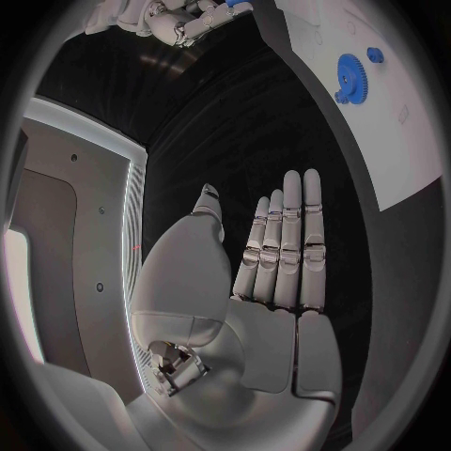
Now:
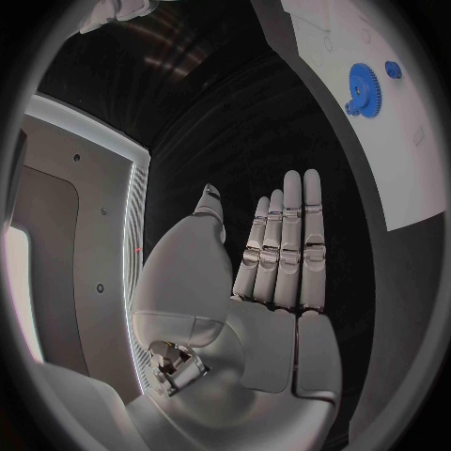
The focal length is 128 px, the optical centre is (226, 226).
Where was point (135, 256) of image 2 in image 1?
[134, 255]
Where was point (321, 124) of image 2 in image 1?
[316, 117]
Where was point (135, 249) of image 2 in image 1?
[134, 247]
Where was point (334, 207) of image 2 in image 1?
[330, 197]
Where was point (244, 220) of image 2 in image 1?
[242, 213]
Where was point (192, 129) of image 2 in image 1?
[188, 125]
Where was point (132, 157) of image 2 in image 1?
[128, 155]
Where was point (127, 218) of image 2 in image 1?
[125, 216]
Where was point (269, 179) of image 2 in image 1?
[266, 173]
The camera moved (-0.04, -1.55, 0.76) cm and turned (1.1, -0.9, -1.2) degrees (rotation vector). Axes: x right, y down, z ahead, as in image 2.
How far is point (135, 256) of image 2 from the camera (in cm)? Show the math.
Match in image 1: (134, 255)
Lens distortion: too large to triangulate
Estimated depth ~ 116.8 cm
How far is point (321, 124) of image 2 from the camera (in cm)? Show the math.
Match in image 1: (316, 117)
Lens distortion: too large to triangulate
Estimated depth ~ 43.4 cm
